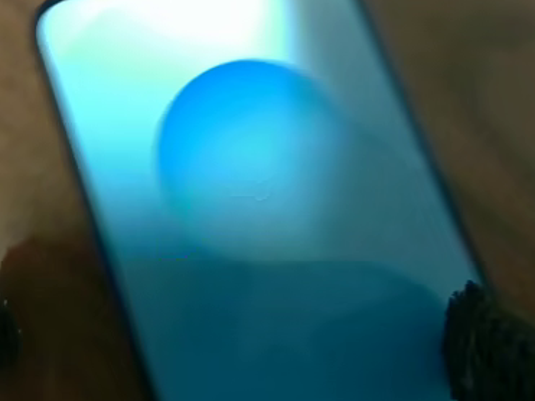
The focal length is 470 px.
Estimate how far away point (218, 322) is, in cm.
9.4
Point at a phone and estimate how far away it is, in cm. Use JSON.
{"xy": [281, 237], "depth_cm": 9.8}
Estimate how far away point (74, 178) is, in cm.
10.3
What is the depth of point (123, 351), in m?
0.096
